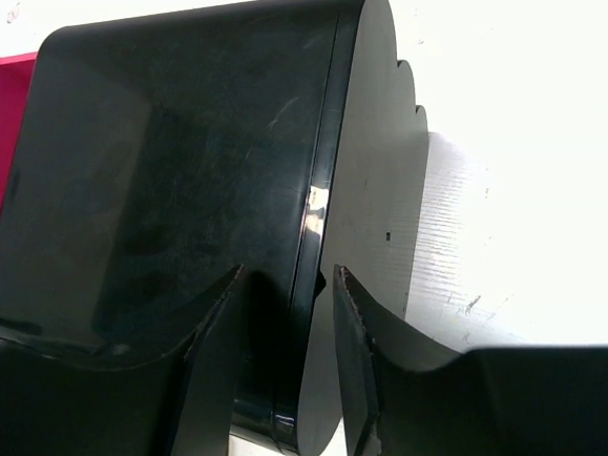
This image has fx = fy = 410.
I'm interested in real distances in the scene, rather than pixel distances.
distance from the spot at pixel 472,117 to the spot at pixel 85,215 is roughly 267mm
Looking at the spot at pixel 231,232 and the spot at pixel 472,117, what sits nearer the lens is the spot at pixel 231,232.
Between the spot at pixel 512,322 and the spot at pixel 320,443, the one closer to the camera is the spot at pixel 320,443.
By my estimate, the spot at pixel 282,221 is 147mm from the camera.
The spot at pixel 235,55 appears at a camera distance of 169mm.
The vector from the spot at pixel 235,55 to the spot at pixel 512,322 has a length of 241mm.
